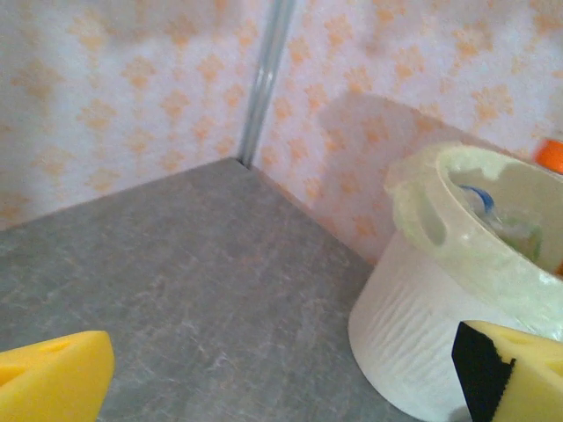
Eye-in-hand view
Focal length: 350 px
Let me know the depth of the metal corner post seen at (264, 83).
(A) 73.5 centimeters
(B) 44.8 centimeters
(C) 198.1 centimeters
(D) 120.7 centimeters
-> (A)
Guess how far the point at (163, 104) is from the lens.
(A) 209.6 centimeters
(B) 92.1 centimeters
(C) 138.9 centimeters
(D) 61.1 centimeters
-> (D)
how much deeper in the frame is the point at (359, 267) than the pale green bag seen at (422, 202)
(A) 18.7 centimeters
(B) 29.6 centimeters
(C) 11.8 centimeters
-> (B)
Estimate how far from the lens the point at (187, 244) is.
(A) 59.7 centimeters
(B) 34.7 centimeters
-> (A)
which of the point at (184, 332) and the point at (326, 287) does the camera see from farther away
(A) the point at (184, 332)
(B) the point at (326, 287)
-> (B)
